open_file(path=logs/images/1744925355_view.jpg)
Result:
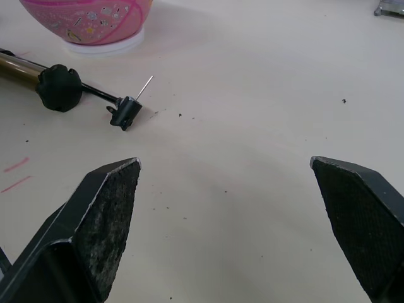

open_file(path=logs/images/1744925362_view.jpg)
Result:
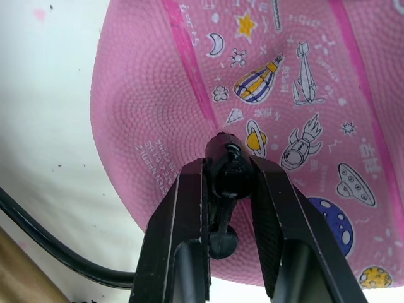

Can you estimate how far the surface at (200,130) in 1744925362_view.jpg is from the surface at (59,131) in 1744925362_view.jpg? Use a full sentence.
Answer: The distance separating the surface at (59,131) in 1744925362_view.jpg and the surface at (200,130) in 1744925362_view.jpg is roughly 4.2 inches.
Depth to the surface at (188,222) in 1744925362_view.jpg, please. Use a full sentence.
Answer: The estimated depth of the surface at (188,222) in 1744925362_view.jpg from the camera is 2.5 inches.
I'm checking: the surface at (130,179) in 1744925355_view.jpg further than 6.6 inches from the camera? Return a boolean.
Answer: false
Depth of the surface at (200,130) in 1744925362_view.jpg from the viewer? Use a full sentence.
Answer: Relative to the camera, the surface at (200,130) in 1744925362_view.jpg sits at a depth of 4.3 inches.
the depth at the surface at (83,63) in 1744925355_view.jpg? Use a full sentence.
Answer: As far as I can tell, the surface at (83,63) in 1744925355_view.jpg is 12.9 inches from the camera.
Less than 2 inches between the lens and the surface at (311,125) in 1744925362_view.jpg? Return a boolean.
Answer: false
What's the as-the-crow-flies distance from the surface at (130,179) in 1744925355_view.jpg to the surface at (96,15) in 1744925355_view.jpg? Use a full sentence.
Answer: The segment joining the surface at (130,179) in 1744925355_view.jpg and the surface at (96,15) in 1744925355_view.jpg has a length of 10.3 inches.
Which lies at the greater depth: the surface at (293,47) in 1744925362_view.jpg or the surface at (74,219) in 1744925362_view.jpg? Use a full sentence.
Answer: Of the surface at (293,47) in 1744925362_view.jpg and the surface at (74,219) in 1744925362_view.jpg, the one sitting further away is the surface at (74,219) in 1744925362_view.jpg.
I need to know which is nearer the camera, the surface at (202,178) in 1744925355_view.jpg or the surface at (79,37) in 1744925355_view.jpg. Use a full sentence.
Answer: Between the surface at (202,178) in 1744925355_view.jpg and the surface at (79,37) in 1744925355_view.jpg, the one more in the foreground is the surface at (202,178) in 1744925355_view.jpg.
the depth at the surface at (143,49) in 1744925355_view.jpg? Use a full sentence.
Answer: The camera is separated from the surface at (143,49) in 1744925355_view.jpg by 13.5 inches.
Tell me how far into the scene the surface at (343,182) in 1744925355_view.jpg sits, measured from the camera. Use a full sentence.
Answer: The z-distance from the camera to the surface at (343,182) in 1744925355_view.jpg is 3.2 inches.
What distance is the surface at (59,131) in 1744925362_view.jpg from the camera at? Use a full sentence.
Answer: The surface at (59,131) in 1744925362_view.jpg sits 6.4 inches from the camera.
